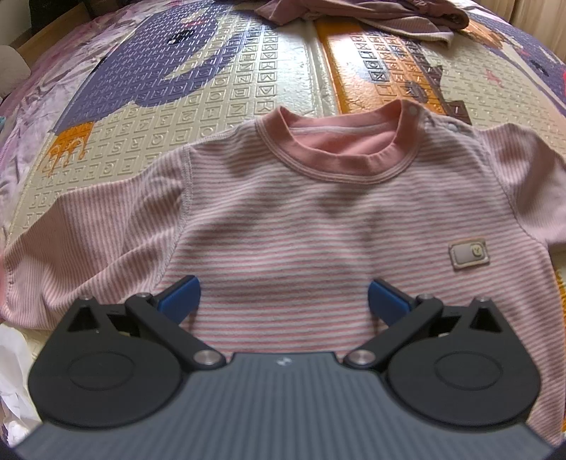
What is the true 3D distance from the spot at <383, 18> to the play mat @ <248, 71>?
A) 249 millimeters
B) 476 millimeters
A
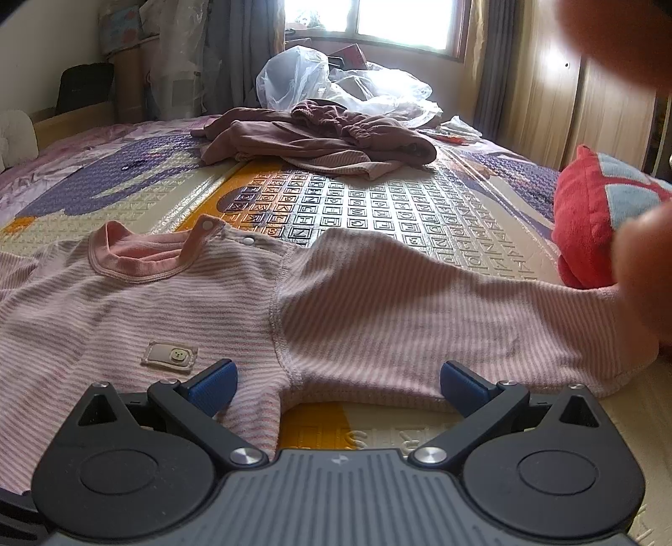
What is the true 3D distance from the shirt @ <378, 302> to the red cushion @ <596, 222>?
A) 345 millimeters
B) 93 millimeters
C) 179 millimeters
C
